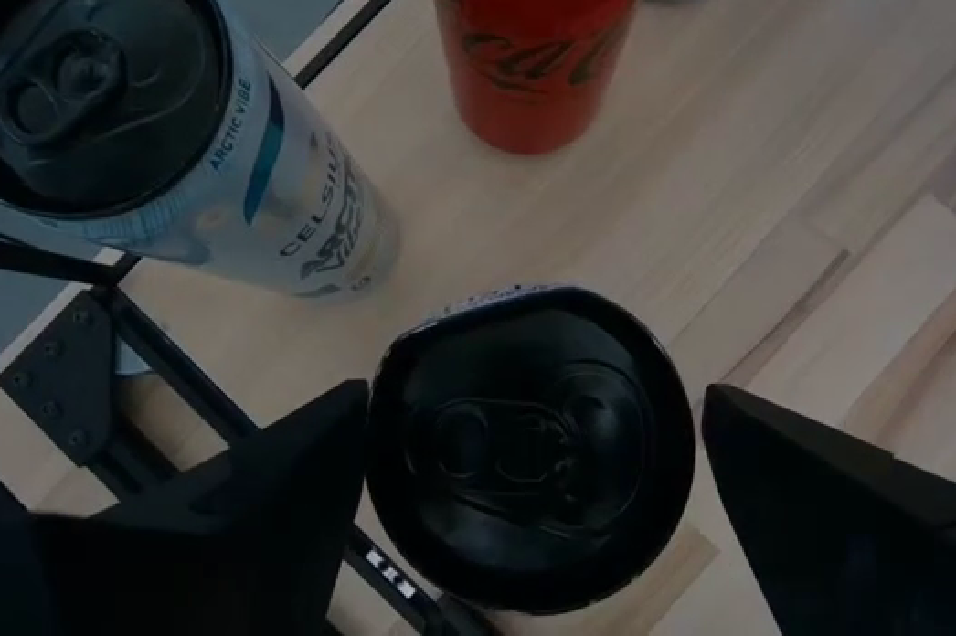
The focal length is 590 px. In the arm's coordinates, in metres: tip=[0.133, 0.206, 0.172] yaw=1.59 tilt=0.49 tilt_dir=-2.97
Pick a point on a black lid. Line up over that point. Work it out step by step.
Black lid: at (534, 426)
Going straight down, the gripper lands at: (554, 415)
Error right in the picture ≈ -0.003 m
Error up in the picture ≈ -0.001 m
Picture right, in the arm's axes = (cos(yaw), sin(yaw)) = (cos(1.59), sin(1.59)) = (-0.019, 1.000)
Picture up, in the arm's axes = (-sin(yaw), cos(yaw)) = (-1.000, -0.019)
Move = error right × picture right + error up × picture up = -0.003 × (-0.019, 1.000) + (-0.001) × (-1.000, -0.019) = (0.001, -0.003) m
Target = tip + move = (0.133, 0.206) + (0.001, -0.003) = (0.134, 0.203) m
Length of the move = √(0.001² + (-0.003)²) = 0.003 m
Already lined up (within 0.02 m)? 0.003 < 0.02, so yes
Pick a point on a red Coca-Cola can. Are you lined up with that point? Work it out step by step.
Red Coca-Cola can: at (534, 30)
Going straight down, the gripper lands at: (554, 415)
Error right in the picture ≈ -0.003 m
Error up in the picture ≈ 0.098 m
Picture right, in the arm's axes = (cos(yaw), sin(yaw)) = (cos(1.59), sin(1.59)) = (-0.019, 1.000)
Picture up, in the arm's axes = (-sin(yaw), cos(yaw)) = (-1.000, -0.019)
Move = error right × picture right + error up × picture up = -0.003 × (-0.019, 1.000) + 0.098 × (-1.000, -0.019) = (-0.098, -0.005) m
Target = tip + move = (0.133, 0.206) + (-0.098, -0.005) = (0.035, 0.201) m
Length of the move = √((-0.098)² + (-0.005)²) = 0.098 m
Lined up (within 0.02 m)? 0.098 ≥ 0.02, so no
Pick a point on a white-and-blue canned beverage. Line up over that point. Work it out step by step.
White-and-blue canned beverage: at (152, 136)
Going straight down, the gripper lands at: (554, 415)
Error right in the picture ≈ -0.070 m
Error up in the picture ≈ 0.049 m
Picture right, in the arm's axes = (cos(yaw), sin(yaw)) = (cos(1.59), sin(1.59)) = (-0.019, 1.000)
Picture up, in the arm's axes = (-sin(yaw), cos(yaw)) = (-1.000, -0.019)
Move = error right × picture right + error up × picture up = -0.070 × (-0.019, 1.000) + 0.049 × (-1.000, -0.019) = (-0.048, -0.071) m
Target = tip + move = (0.133, 0.206) + (-0.048, -0.071) = (0.085, 0.135) m
Length of the move = √((-0.048)² + (-0.071)²) = 0.086 m
Already lined up (within 0.02 m)? 0.086 ≥ 0.02, so no
